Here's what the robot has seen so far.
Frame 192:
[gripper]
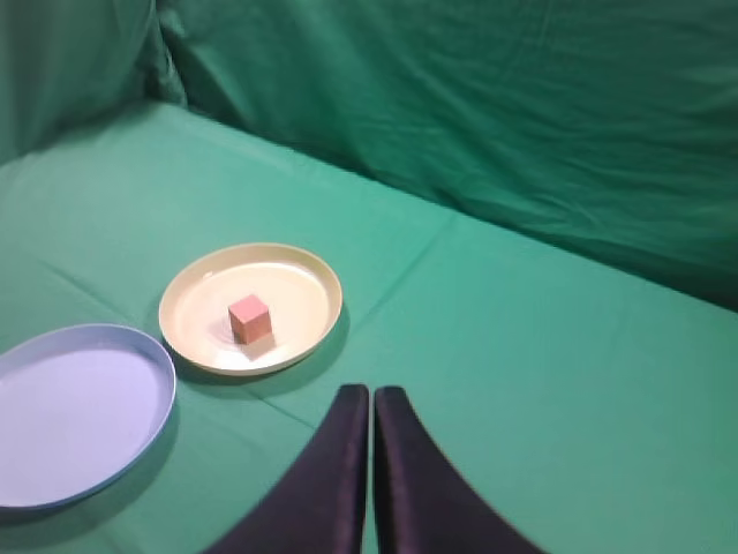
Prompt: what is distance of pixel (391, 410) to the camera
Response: 101 millimeters or so.

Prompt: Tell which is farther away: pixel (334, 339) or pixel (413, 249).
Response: Probably pixel (413, 249).

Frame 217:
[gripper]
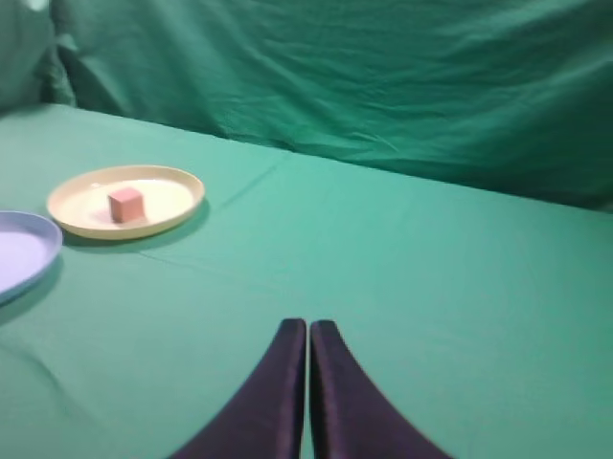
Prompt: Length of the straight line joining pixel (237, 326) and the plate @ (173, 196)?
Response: My estimate is 270 millimeters.

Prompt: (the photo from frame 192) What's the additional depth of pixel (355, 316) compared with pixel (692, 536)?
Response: Close to 170 millimeters.

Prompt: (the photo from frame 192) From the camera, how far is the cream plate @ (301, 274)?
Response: Its depth is about 637 millimeters.

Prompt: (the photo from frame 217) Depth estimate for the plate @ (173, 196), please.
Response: Roughly 634 millimeters from the viewpoint.

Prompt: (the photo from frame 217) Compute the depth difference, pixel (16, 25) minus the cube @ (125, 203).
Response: 309 millimeters.

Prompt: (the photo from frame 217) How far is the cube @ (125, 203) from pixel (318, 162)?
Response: Roughly 316 millimeters in a straight line.

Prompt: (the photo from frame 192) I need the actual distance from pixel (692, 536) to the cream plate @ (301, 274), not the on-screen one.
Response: Best guess: 427 millimeters.

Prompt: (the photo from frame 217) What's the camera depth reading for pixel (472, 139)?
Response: It's roughly 693 millimeters from the lens.

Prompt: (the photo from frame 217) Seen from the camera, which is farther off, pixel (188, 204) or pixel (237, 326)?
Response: Pixel (188, 204) is deeper.

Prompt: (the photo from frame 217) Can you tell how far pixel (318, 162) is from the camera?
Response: 763 millimeters from the camera.

